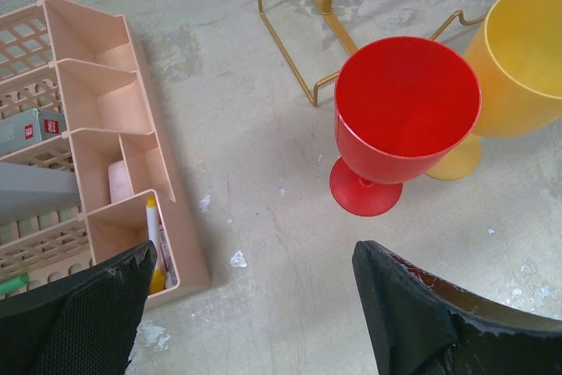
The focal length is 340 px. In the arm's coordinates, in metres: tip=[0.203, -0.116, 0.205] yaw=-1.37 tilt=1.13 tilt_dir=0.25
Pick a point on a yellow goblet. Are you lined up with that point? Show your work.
Yellow goblet: at (545, 70)
Spot straight below the gripper: (291, 273)
Error right in the image ≈ 0.200 m
Error up in the image ≈ 0.138 m
Image right, in the arm's axes = (cos(yaw), sin(yaw)) = (cos(-1.37), sin(-1.37)) = (0.199, -0.980)
Image up, in the arm's axes = (-sin(yaw), cos(yaw)) = (0.980, 0.199)
Move = error right * image right + error up * image up = 0.200 * (0.199, -0.980) + 0.138 * (0.980, 0.199) = (0.175, -0.169) m
Target = tip + move = (0.203, -0.116) + (0.175, -0.169) = (0.378, -0.285) m
Distance to move = sqrt(0.175^2 + (-0.169)^2) = 0.243 m
Lined up (within 0.02 m)? 0.243 >= 0.02, so no
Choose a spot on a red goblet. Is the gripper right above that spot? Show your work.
Red goblet: at (403, 117)
Spot straight below the gripper: (291, 273)
Error right in the image ≈ 0.096 m
Error up in the image ≈ 0.112 m
Image right, in the arm's axes = (cos(yaw), sin(yaw)) = (cos(-1.37), sin(-1.37)) = (0.199, -0.980)
Image up, in the arm's axes = (-sin(yaw), cos(yaw)) = (0.980, 0.199)
Move = error right * image right + error up * image up = 0.096 * (0.199, -0.980) + 0.112 * (0.980, 0.199) = (0.129, -0.072) m
Target = tip + move = (0.203, -0.116) + (0.129, -0.072) = (0.332, -0.188) m
Distance to move = sqrt(0.129^2 + (-0.072)^2) = 0.148 m
Lined up (within 0.02 m)? 0.148 >= 0.02, so no
